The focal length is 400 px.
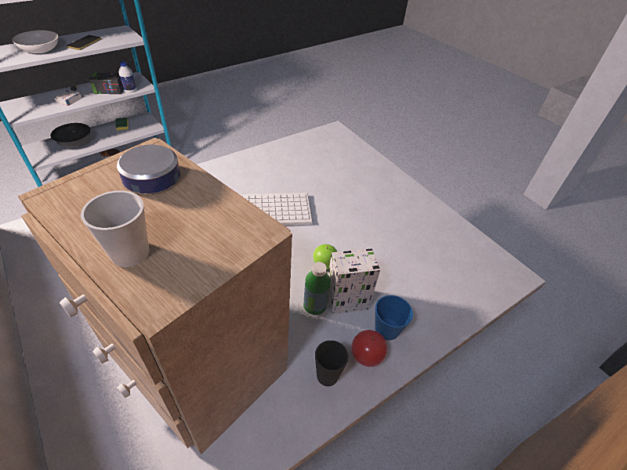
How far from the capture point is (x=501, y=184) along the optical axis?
245.4 cm

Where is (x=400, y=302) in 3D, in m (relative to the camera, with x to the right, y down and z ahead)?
(0.198, 0.153, 0.909)

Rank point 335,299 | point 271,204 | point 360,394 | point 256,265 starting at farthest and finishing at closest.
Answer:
point 271,204 > point 335,299 > point 360,394 > point 256,265

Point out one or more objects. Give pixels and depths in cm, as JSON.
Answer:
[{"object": "bottle", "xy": [317, 290], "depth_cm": 87.8}, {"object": "can", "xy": [149, 169], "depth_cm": 57.6}, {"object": "cup", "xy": [330, 360], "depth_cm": 84.4}]

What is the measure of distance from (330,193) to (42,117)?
4.639 feet

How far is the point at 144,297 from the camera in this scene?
0.47m

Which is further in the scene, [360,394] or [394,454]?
[394,454]

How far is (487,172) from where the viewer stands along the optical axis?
2530 millimetres

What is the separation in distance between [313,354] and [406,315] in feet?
0.74

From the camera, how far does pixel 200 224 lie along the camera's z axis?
0.56 metres

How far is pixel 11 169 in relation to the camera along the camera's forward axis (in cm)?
225.4

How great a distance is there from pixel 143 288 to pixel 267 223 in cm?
18.1

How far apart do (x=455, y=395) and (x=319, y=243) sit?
2.883ft

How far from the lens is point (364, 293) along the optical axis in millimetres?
913

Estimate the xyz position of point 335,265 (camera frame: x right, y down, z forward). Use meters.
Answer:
(0.046, 0.065, 0.864)

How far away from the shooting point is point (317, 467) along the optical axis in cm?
131.6

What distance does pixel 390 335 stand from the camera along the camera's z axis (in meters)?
0.89

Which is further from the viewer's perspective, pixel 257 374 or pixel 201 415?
pixel 257 374
